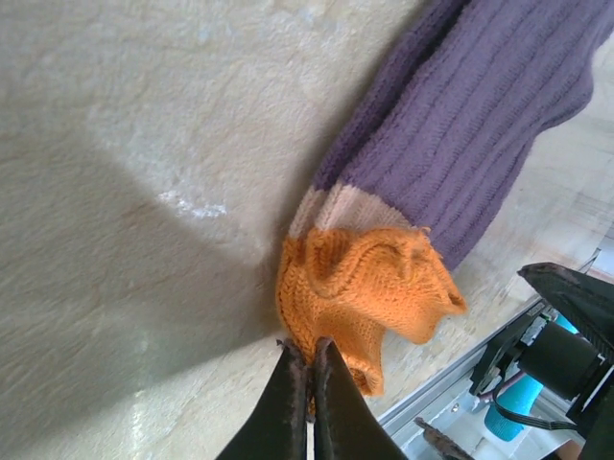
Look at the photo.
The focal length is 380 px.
how far between the sock at [470, 115] and the orange cuff at [369, 287]
Measure in millimetres.
55 mm.

What depth does the camera see the surface at [159, 312] at in millimetres?
76 mm.

What is the distance between the camera and the orange cuff at [369, 287] in millimetres?
88 mm.

